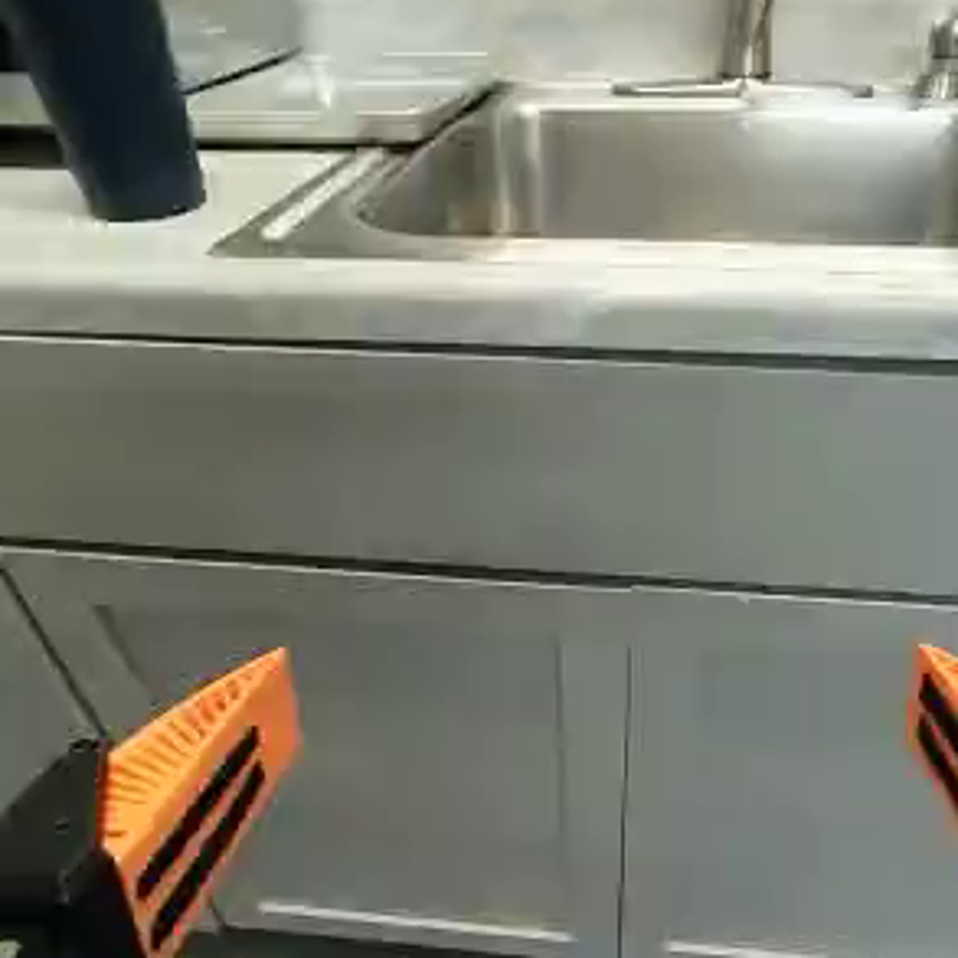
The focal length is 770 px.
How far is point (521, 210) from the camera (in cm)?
74.9
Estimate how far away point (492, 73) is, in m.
0.780
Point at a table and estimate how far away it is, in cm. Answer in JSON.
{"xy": [828, 305], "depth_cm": 36.6}
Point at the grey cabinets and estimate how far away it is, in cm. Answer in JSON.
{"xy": [420, 727], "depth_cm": 56.5}
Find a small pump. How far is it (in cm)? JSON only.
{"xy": [949, 53], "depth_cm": 69.6}
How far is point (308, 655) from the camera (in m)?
0.533
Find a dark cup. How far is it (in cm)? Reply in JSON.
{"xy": [93, 47], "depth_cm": 39.4}
